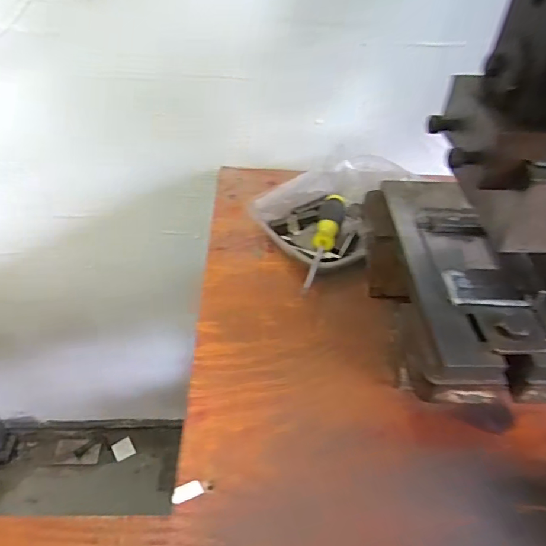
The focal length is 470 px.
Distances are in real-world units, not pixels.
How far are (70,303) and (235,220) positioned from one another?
485 millimetres

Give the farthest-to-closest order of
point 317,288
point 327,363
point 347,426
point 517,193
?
point 317,288, point 327,363, point 347,426, point 517,193

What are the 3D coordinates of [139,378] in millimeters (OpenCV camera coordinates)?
(-279, 221, 989)

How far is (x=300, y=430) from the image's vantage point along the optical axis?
0.38 metres

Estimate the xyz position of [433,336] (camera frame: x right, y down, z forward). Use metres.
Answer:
(0.112, 0.045, 0.331)

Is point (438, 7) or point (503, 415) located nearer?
point (503, 415)

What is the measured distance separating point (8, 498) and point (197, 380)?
37.38 inches

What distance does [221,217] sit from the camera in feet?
1.87

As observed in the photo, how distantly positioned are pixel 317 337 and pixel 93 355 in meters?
0.66

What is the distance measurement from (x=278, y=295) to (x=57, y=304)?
0.58 metres

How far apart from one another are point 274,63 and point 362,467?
0.57 meters

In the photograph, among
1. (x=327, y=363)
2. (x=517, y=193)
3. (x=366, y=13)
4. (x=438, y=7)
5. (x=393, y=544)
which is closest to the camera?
(x=517, y=193)

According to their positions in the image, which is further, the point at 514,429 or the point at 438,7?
the point at 438,7

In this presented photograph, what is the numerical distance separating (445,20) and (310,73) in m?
0.20

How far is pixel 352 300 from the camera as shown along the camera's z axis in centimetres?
48.5

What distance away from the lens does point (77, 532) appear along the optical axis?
52.1 centimetres

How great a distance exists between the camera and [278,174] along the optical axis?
64.6cm

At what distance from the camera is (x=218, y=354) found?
0.43 metres

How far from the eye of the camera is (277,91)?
71.2 cm

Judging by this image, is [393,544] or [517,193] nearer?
[517,193]

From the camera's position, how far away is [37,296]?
876 millimetres

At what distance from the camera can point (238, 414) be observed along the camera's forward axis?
0.39 metres

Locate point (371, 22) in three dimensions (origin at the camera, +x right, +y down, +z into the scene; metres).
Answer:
(0.127, -0.324, 0.612)
